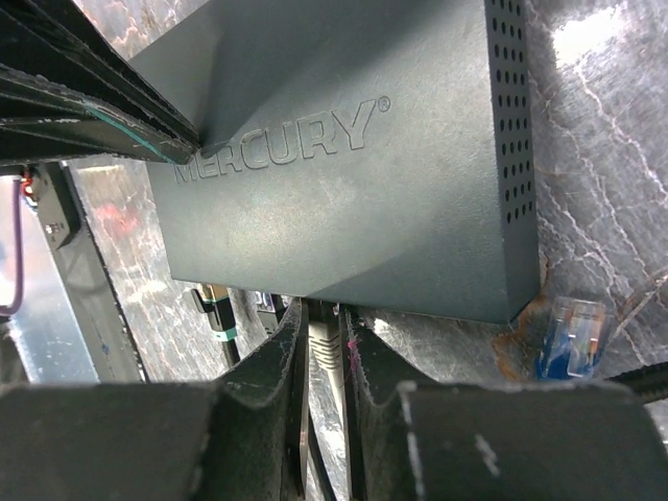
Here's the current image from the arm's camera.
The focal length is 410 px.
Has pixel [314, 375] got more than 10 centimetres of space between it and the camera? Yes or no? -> Yes
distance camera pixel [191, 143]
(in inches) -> 5.8 inches
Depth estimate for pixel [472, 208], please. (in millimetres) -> 90 millimetres
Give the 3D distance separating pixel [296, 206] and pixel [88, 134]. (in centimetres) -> 7.1 centimetres
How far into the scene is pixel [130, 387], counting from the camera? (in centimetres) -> 3.4 centimetres
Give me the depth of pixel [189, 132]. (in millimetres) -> 147 millimetres
